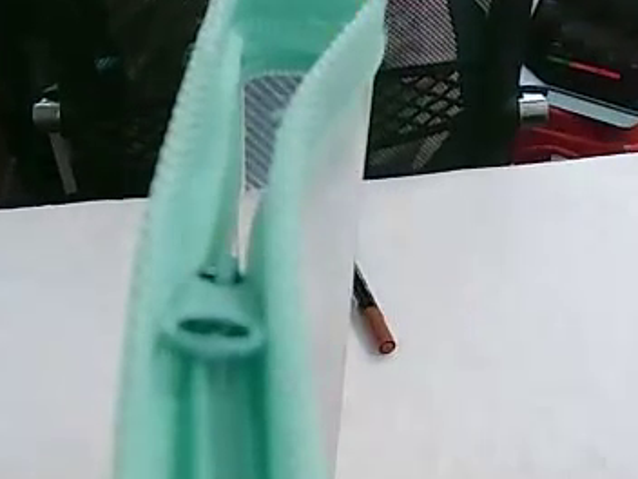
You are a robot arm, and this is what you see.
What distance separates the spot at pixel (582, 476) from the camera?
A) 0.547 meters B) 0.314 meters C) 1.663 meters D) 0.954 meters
B

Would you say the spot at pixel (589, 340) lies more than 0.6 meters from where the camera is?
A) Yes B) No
B

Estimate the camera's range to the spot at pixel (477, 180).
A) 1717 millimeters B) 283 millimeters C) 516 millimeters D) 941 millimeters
C

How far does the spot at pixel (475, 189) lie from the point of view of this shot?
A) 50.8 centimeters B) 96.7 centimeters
A

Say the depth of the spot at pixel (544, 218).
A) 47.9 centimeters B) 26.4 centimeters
A

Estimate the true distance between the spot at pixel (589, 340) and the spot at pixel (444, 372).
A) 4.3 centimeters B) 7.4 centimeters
B

